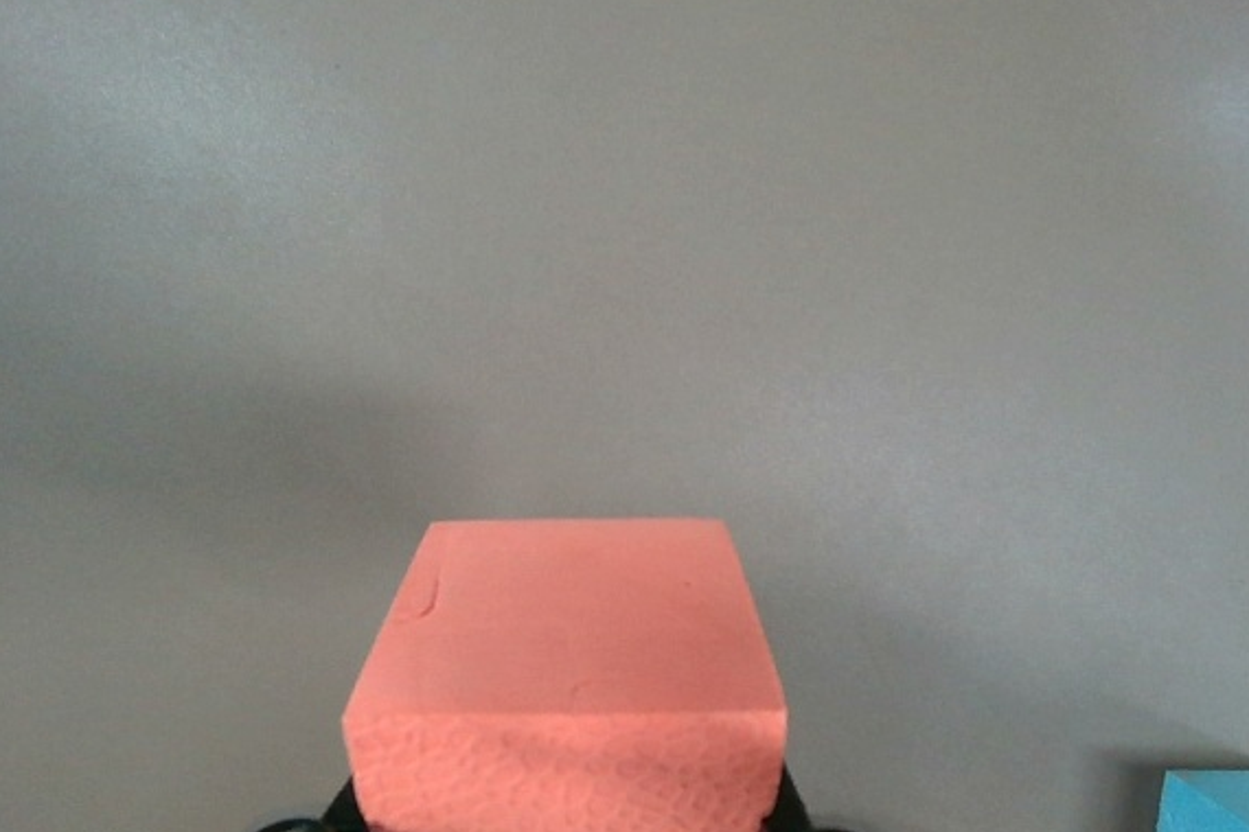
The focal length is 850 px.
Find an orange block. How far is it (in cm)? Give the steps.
Location: (566, 717)
Endpoints: (349, 752), (781, 752)
Apparent size = 781 - 349 = 432 px
Actual size ≈ 5.9 cm
Distance = focal length × actual size / apparent size = 850 × 5.9 / 432 = 11.6 cm
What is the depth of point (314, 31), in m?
0.29
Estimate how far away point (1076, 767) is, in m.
0.36
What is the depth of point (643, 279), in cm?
31.4
